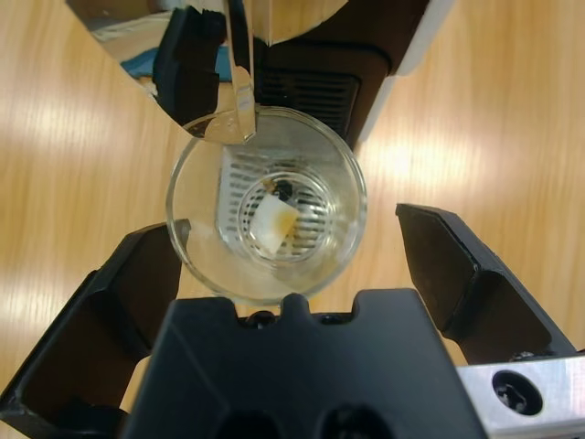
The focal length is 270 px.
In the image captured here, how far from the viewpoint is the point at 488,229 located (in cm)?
19.0

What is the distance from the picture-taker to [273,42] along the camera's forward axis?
0.07 m

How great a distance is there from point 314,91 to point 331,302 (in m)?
0.14

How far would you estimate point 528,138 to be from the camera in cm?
19.0

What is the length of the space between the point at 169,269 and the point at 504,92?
24.5 centimetres

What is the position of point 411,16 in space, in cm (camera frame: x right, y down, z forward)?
(2.8, -5.4, 6.5)

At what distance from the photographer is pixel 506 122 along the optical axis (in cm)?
19.1

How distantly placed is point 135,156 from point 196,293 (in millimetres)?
117

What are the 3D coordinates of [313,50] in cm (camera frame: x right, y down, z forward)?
(0.4, -5.3, 7.8)

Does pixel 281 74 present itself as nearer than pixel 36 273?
Yes

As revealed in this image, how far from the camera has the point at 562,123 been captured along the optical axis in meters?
0.19

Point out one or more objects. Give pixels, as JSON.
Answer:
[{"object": "small clear glass", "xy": [266, 204]}]

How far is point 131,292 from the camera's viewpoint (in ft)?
0.26

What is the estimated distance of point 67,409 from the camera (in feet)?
0.19

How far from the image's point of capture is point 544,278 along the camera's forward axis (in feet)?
0.61

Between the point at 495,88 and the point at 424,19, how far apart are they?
0.18m

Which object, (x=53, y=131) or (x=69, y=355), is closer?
(x=69, y=355)

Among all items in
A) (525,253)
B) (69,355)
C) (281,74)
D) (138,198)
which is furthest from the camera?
(138,198)
